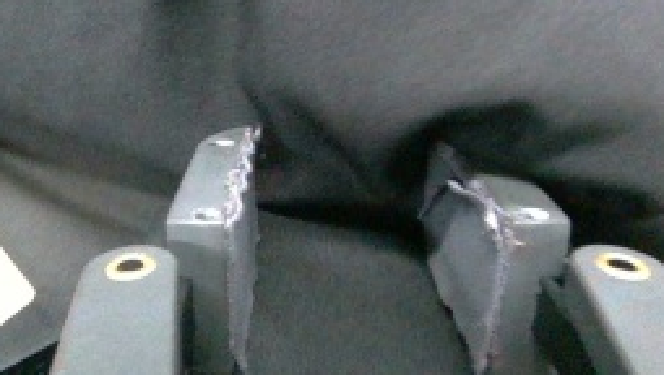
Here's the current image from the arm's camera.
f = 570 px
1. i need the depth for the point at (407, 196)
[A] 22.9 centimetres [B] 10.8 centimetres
B
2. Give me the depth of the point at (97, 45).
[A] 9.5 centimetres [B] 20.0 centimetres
A
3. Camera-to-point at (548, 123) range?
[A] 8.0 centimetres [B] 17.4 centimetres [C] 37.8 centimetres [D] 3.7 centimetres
A
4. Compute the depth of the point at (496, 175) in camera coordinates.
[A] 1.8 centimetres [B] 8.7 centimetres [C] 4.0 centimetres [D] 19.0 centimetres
B
